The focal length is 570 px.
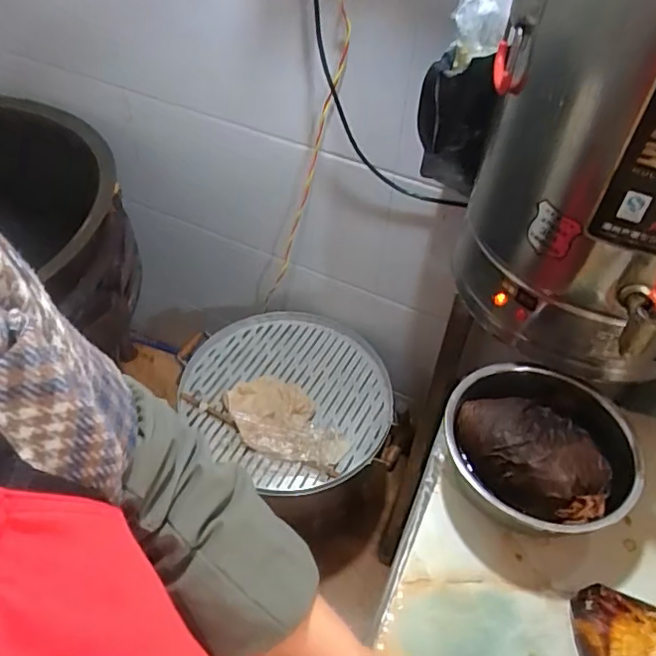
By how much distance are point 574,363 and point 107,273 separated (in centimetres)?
78.6

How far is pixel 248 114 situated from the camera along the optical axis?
109.4cm

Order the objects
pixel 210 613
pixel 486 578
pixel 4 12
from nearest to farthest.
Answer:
pixel 210 613 → pixel 486 578 → pixel 4 12

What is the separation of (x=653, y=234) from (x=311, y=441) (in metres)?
0.75

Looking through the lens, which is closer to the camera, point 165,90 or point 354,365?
point 165,90

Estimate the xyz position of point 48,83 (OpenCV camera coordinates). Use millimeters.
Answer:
(-652, -568, 1327)

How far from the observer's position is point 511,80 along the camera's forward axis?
0.55 m

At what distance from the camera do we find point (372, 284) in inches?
49.13

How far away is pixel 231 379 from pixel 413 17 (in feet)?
2.60

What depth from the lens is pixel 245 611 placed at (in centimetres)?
36.8

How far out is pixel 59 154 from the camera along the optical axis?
1.18m

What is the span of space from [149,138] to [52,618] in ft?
4.10

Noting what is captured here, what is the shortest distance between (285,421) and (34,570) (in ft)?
3.14

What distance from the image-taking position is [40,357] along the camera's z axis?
0.21 meters

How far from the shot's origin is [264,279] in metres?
1.41

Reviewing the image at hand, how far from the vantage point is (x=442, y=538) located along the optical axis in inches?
24.66

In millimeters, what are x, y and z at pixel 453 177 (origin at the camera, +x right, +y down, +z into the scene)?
(177, -212, 803)

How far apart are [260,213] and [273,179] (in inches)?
4.39

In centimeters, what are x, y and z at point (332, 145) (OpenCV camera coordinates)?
(0.8, -33.4, 104.4)

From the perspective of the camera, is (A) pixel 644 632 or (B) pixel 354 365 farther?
(B) pixel 354 365

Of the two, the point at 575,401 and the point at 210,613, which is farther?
the point at 575,401

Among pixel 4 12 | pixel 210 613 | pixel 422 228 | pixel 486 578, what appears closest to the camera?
pixel 210 613

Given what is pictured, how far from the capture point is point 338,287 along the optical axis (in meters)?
1.31
